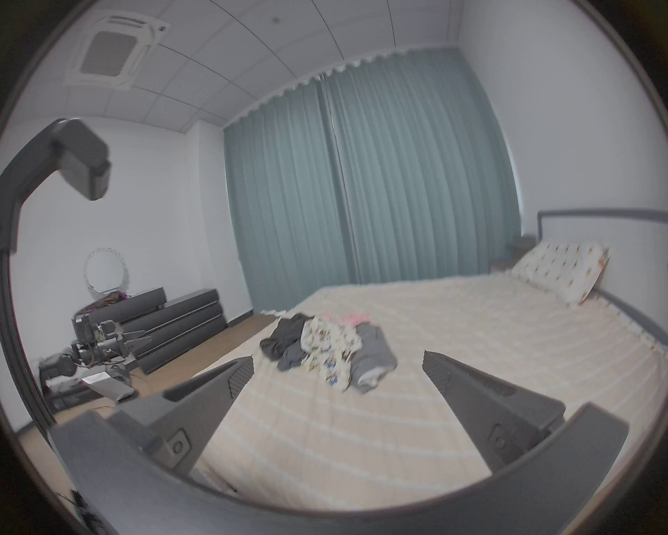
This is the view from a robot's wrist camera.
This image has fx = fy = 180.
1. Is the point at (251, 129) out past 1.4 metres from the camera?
yes
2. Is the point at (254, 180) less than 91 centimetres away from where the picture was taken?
no
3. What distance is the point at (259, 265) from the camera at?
approx. 227.8 centimetres
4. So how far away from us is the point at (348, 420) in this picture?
approx. 36.7 centimetres
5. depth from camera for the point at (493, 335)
approx. 51.7 centimetres
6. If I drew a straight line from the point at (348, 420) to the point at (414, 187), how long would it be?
approx. 171.6 centimetres
